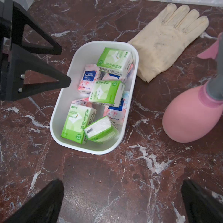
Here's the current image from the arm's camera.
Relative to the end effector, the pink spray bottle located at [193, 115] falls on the right.
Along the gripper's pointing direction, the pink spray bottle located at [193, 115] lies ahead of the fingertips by 9.7 cm.
